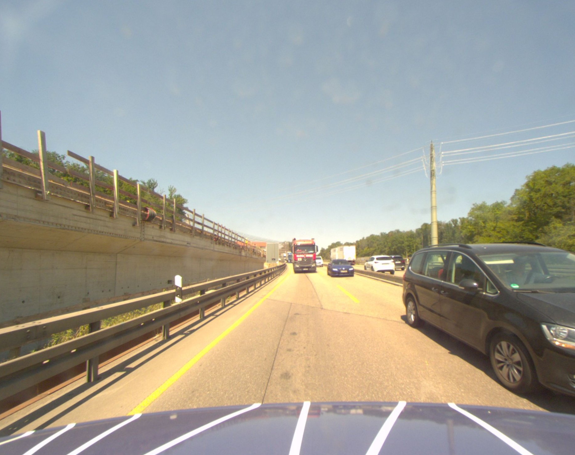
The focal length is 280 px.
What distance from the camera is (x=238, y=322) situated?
754 cm

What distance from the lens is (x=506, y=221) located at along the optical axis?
73457 mm

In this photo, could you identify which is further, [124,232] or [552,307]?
[124,232]

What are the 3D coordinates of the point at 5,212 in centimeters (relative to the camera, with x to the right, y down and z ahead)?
(-631, -28, 691)

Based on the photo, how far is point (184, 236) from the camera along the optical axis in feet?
54.3

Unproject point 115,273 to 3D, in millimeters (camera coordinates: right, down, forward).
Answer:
(-7015, 1968, 12016)

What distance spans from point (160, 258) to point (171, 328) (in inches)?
451

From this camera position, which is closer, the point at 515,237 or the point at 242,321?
the point at 242,321

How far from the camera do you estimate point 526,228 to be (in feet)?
226

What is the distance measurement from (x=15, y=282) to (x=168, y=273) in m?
8.76

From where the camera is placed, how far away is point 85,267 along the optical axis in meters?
10.5

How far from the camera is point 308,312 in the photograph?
8.46 metres

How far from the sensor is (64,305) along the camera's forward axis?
943 centimetres

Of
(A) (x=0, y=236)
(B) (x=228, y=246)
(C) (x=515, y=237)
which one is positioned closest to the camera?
(A) (x=0, y=236)

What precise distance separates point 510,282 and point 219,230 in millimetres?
20407

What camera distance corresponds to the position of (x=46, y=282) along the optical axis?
350 inches

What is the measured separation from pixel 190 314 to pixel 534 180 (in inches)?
3287

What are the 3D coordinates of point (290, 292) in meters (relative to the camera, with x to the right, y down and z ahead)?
(0.17, 3.26, 13.66)

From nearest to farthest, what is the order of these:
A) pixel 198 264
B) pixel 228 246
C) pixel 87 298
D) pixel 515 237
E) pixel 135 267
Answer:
pixel 87 298 < pixel 135 267 < pixel 198 264 < pixel 228 246 < pixel 515 237

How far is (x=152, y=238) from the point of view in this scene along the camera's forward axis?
42.9 ft

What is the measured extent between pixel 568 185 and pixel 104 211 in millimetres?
82064

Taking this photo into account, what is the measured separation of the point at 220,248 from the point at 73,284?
14.2m

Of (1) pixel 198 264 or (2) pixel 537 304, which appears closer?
(2) pixel 537 304
